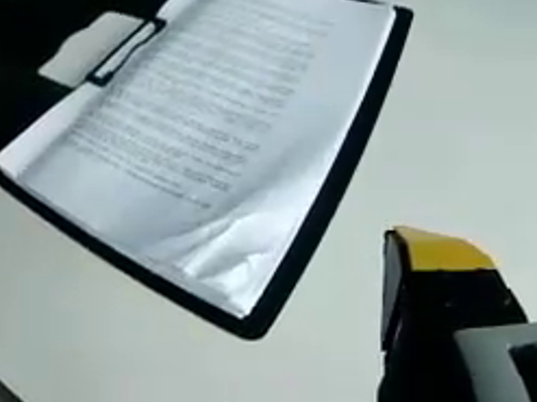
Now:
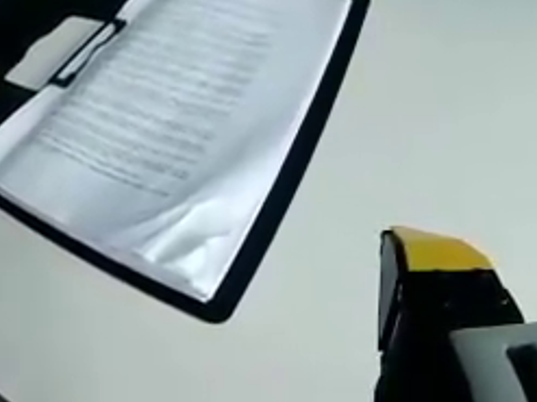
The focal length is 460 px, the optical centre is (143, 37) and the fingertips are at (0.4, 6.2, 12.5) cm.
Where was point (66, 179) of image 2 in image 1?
[102, 183]
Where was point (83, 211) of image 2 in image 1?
[119, 219]
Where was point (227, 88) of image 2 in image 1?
[270, 97]
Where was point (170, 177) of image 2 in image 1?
[211, 188]
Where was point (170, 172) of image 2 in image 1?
[211, 183]
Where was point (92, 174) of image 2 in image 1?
[130, 180]
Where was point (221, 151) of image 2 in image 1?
[264, 164]
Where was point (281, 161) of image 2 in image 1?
[323, 177]
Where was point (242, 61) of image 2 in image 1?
[286, 71]
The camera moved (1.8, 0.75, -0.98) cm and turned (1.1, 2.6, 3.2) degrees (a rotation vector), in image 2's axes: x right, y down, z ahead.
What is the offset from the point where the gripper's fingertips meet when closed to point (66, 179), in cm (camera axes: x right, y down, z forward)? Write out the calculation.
Same point in image 1: (102, 183)
Lens distortion: too large to triangulate
Estimated depth ~ 29.8 cm
Right of the camera ~ -5.2 cm
Down from the camera ~ 9.6 cm
From the fingertips = (right, down, depth) - fingertips = (-5.2, 9.6, 29.8) - (0.4, 6.2, 12.5) = (-5.6, 3.4, 17.3) cm
If I closed now, would that point be between the fingertips? no
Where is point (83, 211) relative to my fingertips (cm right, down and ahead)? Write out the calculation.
Same point in image 1: (119, 219)
Lens distortion: too large to triangulate
Estimated depth ~ 27.3 cm
Right of the camera ~ -3.7 cm
Down from the camera ~ 11.0 cm
From the fingertips = (right, down, depth) - fingertips = (-3.7, 11.0, 27.3) - (0.4, 6.2, 12.5) = (-4.1, 4.8, 14.8) cm
If I closed now, would that point be between the fingertips? no
